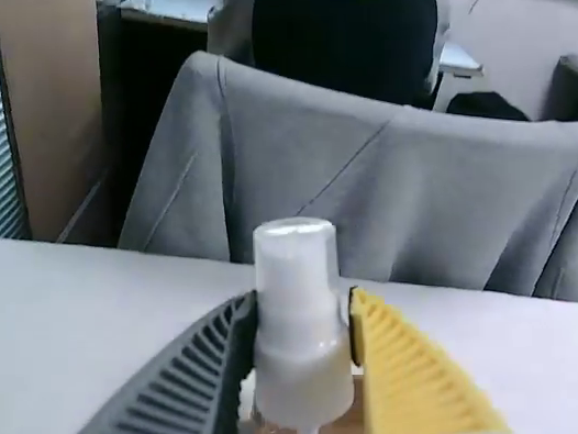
Say the depth of the grey-covered chair seen at column 402, row 200.
A) 34.1 inches B) 20.1 inches C) 11.9 inches D) 7.0 inches
B
Find out if the spot at column 367, row 177 is farther than 9 inches from the camera
A) No B) Yes
B
Of the spot at column 488, row 258 and the spot at column 521, row 95, which is a longer way from the camera?
A) the spot at column 521, row 95 B) the spot at column 488, row 258
A
Could you tell me how far apart the spot at column 521, row 95 and the grey-covered chair seen at column 402, row 200 really are?
A) 41.5 inches B) 180.3 inches C) 86.5 inches
C
what is distance of the spot at column 188, row 259 to the camera
A) 10.7 inches B) 20.9 inches C) 5.5 inches D) 2.8 inches
B
What distance is the spot at column 507, row 265 from the camera at?
A) 13.8 inches B) 35.7 inches C) 22.2 inches
C
how far is it the spot at column 367, row 177 to the spot at column 298, row 202
A) 3.1 inches B) 5.1 inches
A
